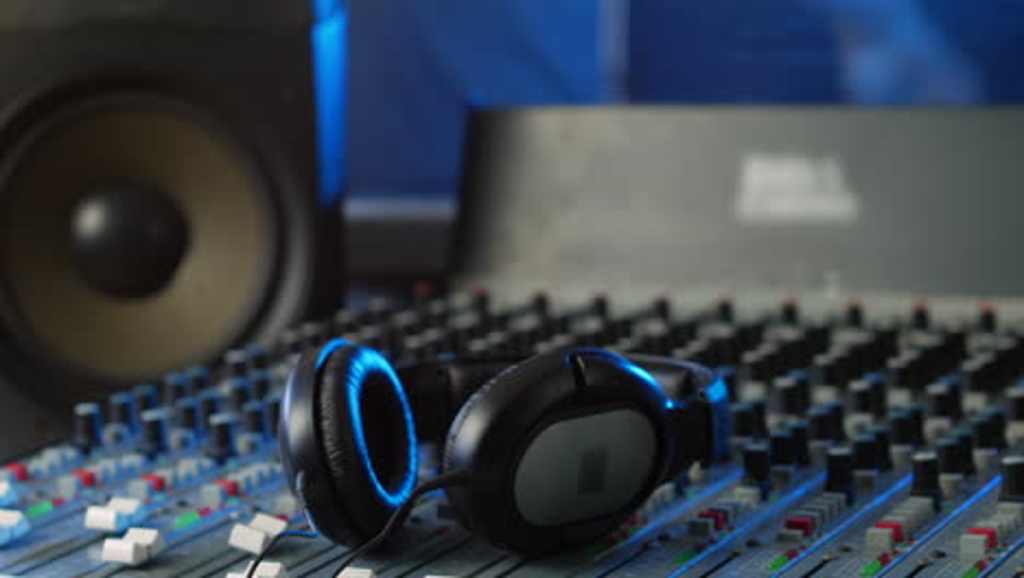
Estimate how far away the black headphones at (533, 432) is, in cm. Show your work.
Edge pixels: (279, 438), (727, 452)
Real span: about 19.2 cm
Span in pixels = sqrt((727 - 279)^2 + (452 - 438)^2) = 448 px
Focal length: about 2670 px
Distance from the camera = focal length * real span / span in pixels = 2670 * 19.2 / 448 = 114.4 cm
